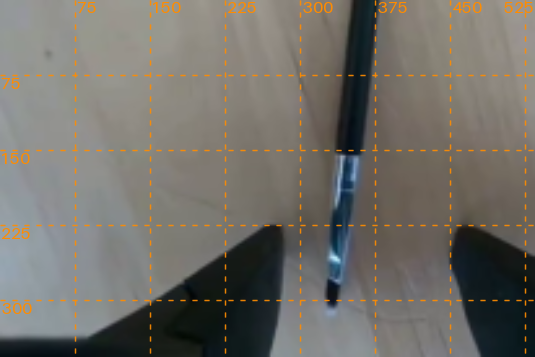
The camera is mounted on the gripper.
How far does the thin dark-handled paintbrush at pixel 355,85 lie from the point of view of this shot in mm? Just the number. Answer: 100
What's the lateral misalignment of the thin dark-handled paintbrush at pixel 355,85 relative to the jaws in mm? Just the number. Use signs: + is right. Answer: -5
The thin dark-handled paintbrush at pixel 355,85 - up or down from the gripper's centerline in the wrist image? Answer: up
